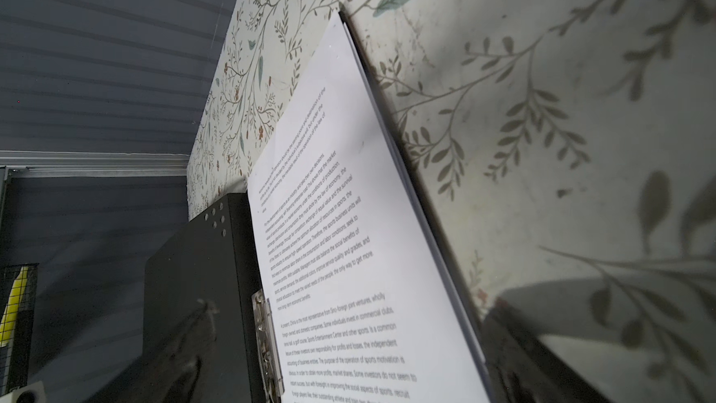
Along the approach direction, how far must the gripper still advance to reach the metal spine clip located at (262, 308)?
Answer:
12.0 centimeters
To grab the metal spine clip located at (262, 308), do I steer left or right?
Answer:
left
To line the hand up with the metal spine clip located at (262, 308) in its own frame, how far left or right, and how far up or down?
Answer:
left: 8.3 centimeters / down: 14.7 centimeters
